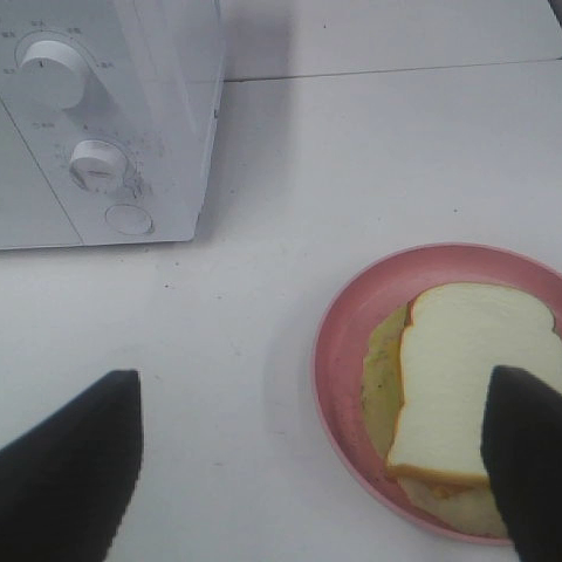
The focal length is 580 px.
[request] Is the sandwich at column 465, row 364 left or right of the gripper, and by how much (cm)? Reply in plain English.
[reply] Maybe 9.8 cm to the right.
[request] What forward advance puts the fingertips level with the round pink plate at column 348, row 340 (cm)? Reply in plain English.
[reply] It's 27.1 cm.
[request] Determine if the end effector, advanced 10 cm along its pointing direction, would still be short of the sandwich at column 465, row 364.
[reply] Yes
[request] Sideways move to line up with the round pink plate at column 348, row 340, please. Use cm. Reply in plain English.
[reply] It comes to 3.2 cm to the right.
